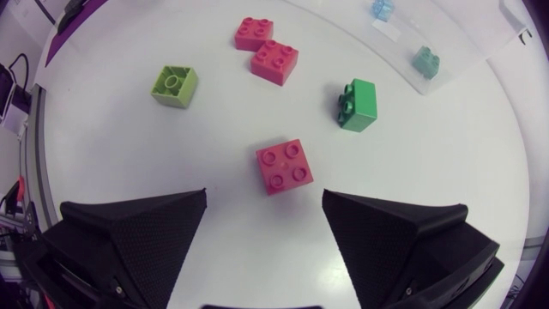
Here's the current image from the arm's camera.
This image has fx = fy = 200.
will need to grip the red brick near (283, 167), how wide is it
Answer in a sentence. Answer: For the red brick near (283, 167), the width is 3.2 cm.
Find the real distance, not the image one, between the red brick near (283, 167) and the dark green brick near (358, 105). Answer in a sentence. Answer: The real-world distance between the red brick near (283, 167) and the dark green brick near (358, 105) is approximately 7.1 cm.
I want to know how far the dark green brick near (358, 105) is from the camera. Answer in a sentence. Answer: The dark green brick near (358, 105) sits 12.8 cm from the camera.
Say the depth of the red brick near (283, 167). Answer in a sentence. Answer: The red brick near (283, 167) is at a depth of 12.9 cm.
